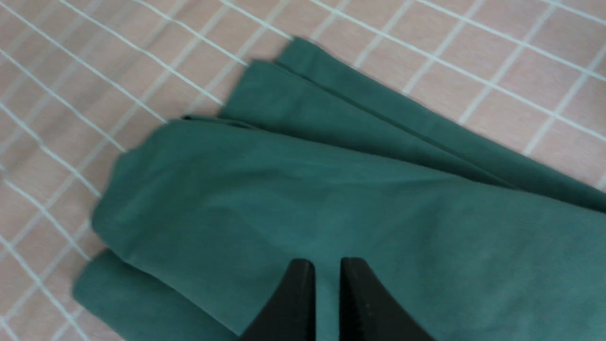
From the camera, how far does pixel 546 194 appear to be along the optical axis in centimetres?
26.1

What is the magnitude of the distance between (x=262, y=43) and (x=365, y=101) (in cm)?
11.3

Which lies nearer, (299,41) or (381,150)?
(381,150)

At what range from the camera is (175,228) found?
27.5 centimetres

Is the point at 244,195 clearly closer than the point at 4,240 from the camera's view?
Yes

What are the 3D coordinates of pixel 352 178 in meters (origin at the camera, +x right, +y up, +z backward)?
(0.026, 0.000, -0.277)

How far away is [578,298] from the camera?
213mm

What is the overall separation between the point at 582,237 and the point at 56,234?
367 millimetres

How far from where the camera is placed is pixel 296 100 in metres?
0.32

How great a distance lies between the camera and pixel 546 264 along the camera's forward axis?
22.2 cm

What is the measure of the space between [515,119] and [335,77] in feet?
0.42

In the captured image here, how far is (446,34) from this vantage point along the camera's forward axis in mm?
325

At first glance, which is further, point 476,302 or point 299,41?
point 299,41

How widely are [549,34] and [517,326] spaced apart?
8.15 inches

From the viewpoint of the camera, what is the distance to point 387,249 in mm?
253

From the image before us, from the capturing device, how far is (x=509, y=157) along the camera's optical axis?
0.905ft

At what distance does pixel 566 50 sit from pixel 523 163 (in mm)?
94

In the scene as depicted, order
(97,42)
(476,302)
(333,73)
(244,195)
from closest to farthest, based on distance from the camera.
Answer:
(476,302)
(244,195)
(333,73)
(97,42)

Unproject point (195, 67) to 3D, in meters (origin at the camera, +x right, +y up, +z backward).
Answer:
(-0.101, 0.096, -0.373)

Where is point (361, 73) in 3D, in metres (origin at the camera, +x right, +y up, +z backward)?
(0.037, 0.079, -0.323)

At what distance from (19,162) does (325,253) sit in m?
0.29

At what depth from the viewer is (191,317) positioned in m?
0.27

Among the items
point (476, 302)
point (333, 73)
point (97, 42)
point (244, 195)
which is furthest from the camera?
point (97, 42)
